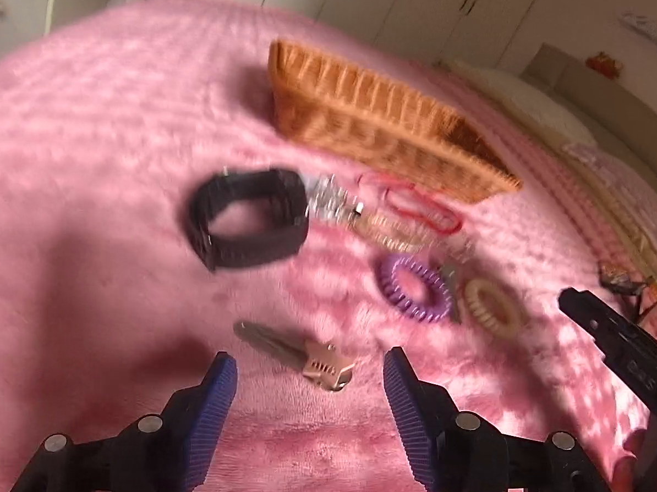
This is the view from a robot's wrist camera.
**For the black rubbery wristwatch, the stationary target, which direction must the jewelry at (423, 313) be moved horizontally in the image?**
left

**Would a 4cm gap between the fingers be wide enough for the black rubbery wristwatch? (Y/N)**
N

**Going from the wicker basket at (332, 104) to the black rubbery wristwatch at (283, 186), what are the camera-frame left/right, up/down and forward/back distances?**
3cm left / 8cm down / 6cm back

**For reaching the jewelry, does the black rubbery wristwatch go up or down in the picture?**
down

